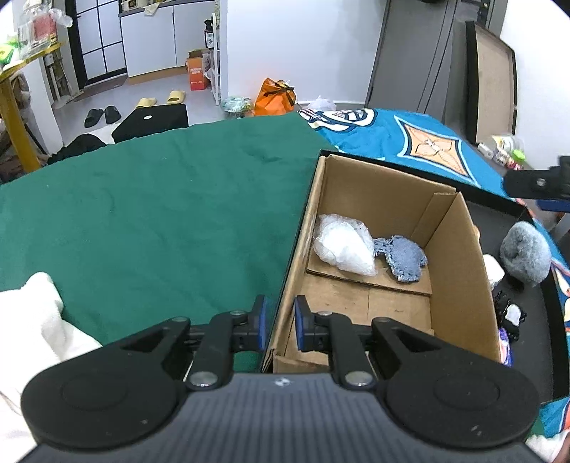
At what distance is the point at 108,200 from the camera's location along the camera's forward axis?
0.34m

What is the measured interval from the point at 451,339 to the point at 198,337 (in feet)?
0.69

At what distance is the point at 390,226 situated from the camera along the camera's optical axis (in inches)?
11.20

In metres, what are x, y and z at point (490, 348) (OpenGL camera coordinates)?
(0.147, -0.078, -0.130)

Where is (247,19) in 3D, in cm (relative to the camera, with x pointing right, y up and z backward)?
(-16.5, 107.6, -96.8)

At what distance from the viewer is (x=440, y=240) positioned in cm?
25.6

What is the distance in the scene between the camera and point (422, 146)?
479 millimetres

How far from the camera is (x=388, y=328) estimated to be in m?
0.09

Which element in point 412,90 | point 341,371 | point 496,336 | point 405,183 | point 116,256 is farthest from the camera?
point 412,90

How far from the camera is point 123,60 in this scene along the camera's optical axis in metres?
1.99

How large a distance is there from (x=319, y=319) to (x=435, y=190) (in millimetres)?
214

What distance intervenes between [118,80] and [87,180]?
8.683ft

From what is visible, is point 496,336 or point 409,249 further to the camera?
point 409,249

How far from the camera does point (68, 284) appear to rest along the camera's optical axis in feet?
0.80

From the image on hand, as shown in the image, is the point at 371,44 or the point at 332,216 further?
the point at 371,44

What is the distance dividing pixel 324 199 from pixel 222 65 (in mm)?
1362

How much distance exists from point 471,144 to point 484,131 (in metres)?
0.07

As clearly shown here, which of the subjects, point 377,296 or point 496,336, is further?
point 377,296

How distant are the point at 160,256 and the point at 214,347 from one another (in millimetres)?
240

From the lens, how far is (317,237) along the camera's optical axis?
0.863 feet

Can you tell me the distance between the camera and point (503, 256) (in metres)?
0.28

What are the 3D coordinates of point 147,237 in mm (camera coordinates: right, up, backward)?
(-166, 1, -300)

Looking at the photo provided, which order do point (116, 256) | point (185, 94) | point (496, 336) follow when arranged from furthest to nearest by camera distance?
point (185, 94), point (116, 256), point (496, 336)
